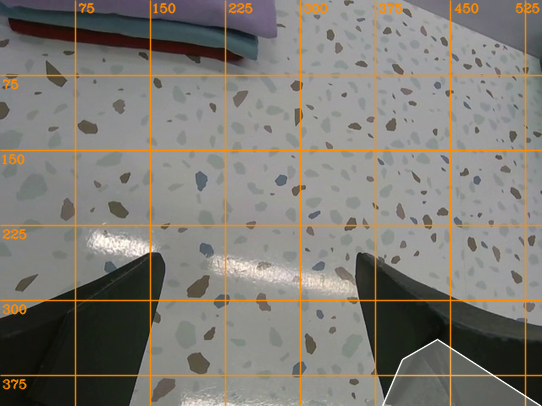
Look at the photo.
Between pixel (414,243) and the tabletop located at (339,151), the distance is 145 mm.
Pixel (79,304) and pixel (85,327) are 6 mm apart.
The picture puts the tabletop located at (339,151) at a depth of 410 mm.
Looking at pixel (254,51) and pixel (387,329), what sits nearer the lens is pixel (387,329).
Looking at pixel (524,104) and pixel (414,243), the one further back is pixel (524,104).
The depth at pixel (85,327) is 86 mm.
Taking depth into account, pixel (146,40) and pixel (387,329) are 392 mm apart.
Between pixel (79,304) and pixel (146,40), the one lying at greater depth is pixel (146,40).
